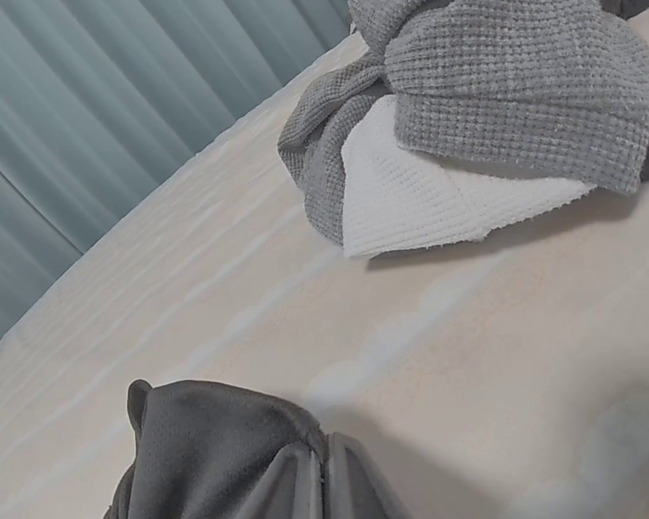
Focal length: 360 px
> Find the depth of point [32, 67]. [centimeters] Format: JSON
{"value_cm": 95.5}
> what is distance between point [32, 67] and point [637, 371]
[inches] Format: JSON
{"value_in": 61.8}
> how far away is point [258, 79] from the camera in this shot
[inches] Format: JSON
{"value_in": 49.1}
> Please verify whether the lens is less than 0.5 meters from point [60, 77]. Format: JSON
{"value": false}
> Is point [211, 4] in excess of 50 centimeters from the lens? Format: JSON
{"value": true}
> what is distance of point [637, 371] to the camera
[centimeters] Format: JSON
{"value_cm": 7.6}
